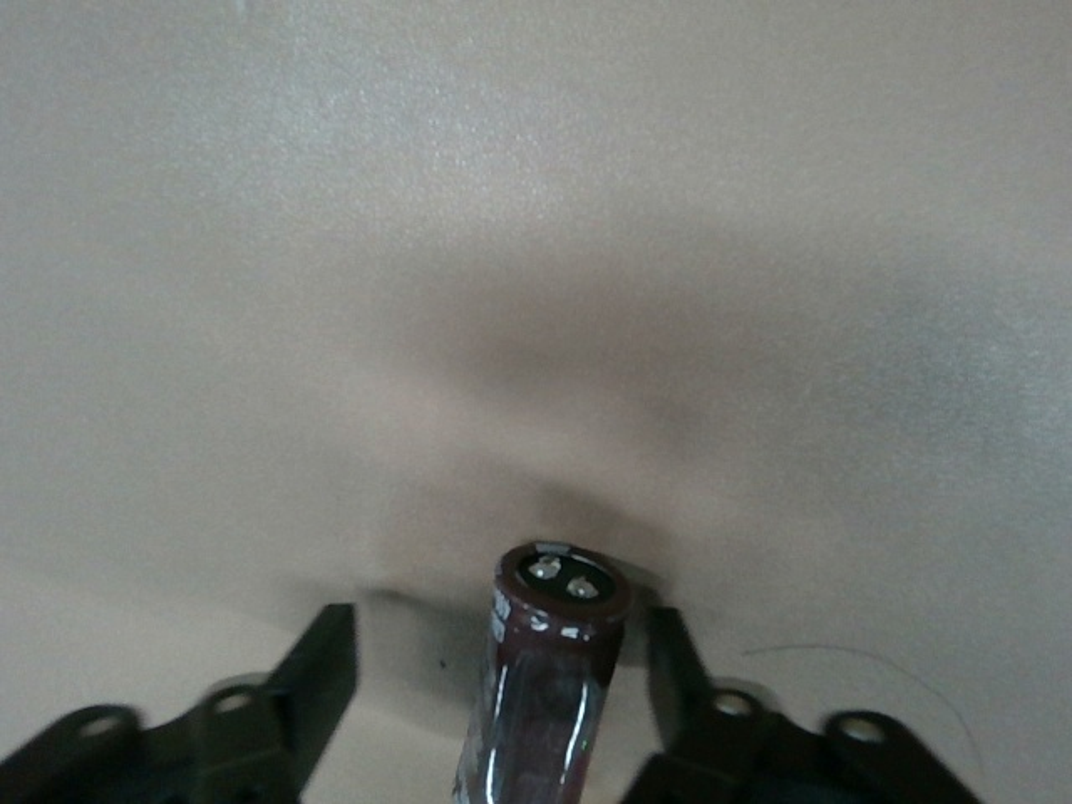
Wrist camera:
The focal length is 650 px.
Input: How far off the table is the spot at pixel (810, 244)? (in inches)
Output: about 0.0 inches
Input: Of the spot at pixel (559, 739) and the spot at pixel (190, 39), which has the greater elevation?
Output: the spot at pixel (559, 739)
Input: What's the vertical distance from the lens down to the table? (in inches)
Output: about 5.5 inches
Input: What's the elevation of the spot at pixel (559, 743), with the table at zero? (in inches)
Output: about 1.1 inches
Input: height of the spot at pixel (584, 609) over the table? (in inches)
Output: about 0.9 inches
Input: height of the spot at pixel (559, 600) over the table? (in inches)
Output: about 0.9 inches
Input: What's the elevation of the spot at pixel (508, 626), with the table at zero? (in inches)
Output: about 1.0 inches
